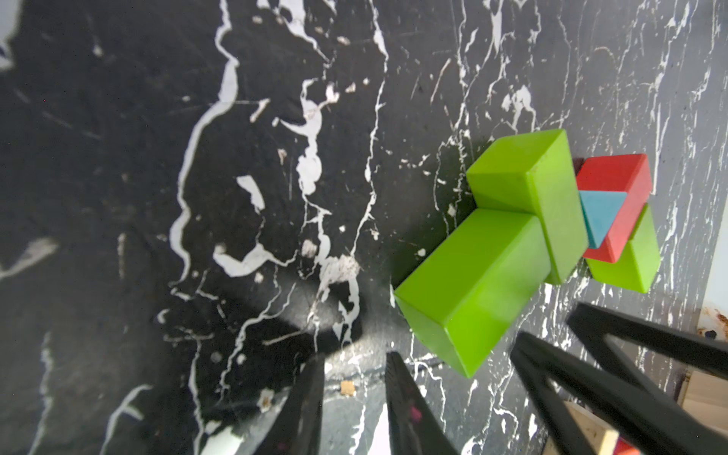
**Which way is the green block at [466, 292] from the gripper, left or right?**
My answer: right.

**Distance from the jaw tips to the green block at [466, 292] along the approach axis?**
Estimated 0.7 centimeters.

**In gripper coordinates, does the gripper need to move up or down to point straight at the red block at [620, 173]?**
Move up.

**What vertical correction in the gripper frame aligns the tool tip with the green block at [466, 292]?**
Move the gripper 2.8 centimeters up.

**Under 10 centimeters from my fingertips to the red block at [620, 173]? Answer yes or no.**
no

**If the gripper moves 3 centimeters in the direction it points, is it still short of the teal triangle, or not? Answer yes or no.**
yes

